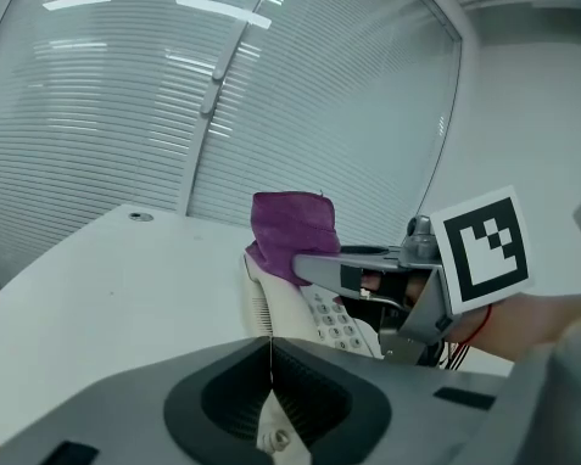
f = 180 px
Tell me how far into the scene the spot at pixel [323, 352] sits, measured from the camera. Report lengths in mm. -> Roughly 79 mm
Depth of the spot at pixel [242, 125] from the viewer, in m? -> Roughly 0.520 m
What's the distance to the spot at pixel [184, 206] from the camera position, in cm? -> Roughly 53.7 cm
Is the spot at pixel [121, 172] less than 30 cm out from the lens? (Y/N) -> N
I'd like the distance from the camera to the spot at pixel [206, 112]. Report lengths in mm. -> Roughly 460 mm
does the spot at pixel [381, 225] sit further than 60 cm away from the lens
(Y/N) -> Y
